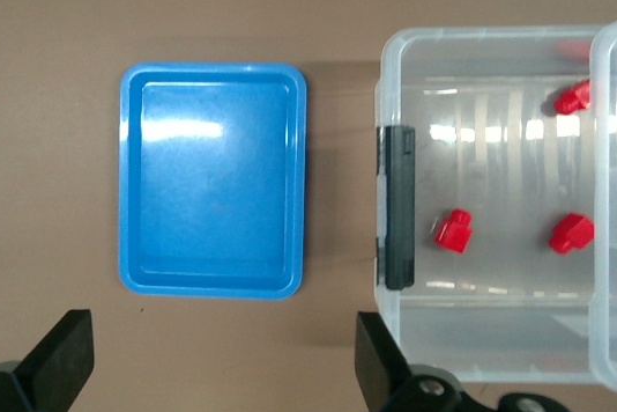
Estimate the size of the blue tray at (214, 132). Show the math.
Physical span ≈ 32.7 cm
Edge pixels: (210, 296), (213, 64)
Span in the image = √((213 - 210)² + (296 - 64)²) = 232 px
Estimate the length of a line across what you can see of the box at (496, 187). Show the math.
Physical span ≈ 37.4 cm
Edge pixels: (496, 28), (496, 381)
Span in the image = 381 - 28 = 353 px
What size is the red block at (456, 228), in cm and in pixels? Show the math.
Physical span ≈ 5.8 cm
Edge pixels: (447, 248), (465, 211)
Span in the image = √((465 - 447)² + (248 - 211)²) = 41 px
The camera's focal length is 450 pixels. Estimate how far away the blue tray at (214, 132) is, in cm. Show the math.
Distance = focal length · physical span / span in the image = 450 · 32.7 / 232 = 63.4 cm
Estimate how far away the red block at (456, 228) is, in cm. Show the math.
Distance = focal length · physical span / span in the image = 450 · 5.8 / 41 = 63.7 cm
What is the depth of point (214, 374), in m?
0.669
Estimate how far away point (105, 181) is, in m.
0.666
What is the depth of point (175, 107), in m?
0.657
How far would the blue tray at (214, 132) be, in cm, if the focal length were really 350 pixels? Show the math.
Distance = focal length · physical span / span in the image = 350 · 32.7 / 232 = 49.3 cm
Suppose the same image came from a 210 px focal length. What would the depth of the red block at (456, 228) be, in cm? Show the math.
Distance = focal length · physical span / span in the image = 210 · 5.8 / 41 = 29.7 cm
